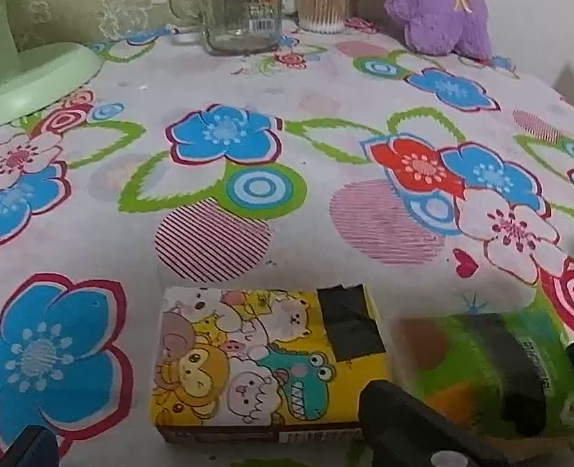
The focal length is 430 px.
**Question:** How far does the camera sit from the spot at pixel (x=68, y=320)?
A. 8 cm
B. 16 cm
**Answer:** B. 16 cm

**Question:** Find which of the spot at pixel (x=142, y=82) and the spot at pixel (x=17, y=445) lies farther from the camera.
A. the spot at pixel (x=17, y=445)
B. the spot at pixel (x=142, y=82)
**Answer:** B. the spot at pixel (x=142, y=82)

**Question:** Based on this photo, what's the distance between the spot at pixel (x=68, y=320) and the spot at pixel (x=94, y=193)?
A. 13 cm
B. 18 cm
C. 26 cm
D. 9 cm
**Answer:** D. 9 cm

**Question:** Verify: the spot at pixel (x=232, y=20) has smaller depth from the camera than the spot at pixel (x=94, y=193).
A. Yes
B. No
**Answer:** B. No

**Question:** Does the spot at pixel (x=45, y=239) fall at a range of less than 9 cm from the camera?
A. Yes
B. No
**Answer:** B. No

**Question:** Find the depth of the spot at pixel (x=60, y=137).
A. 5 cm
B. 15 cm
C. 8 cm
D. 27 cm
**Answer:** D. 27 cm

**Question:** What distance separates the spot at pixel (x=17, y=445) from the spot at pixel (x=232, y=20)?
A. 14 cm
B. 23 cm
C. 37 cm
**Answer:** C. 37 cm

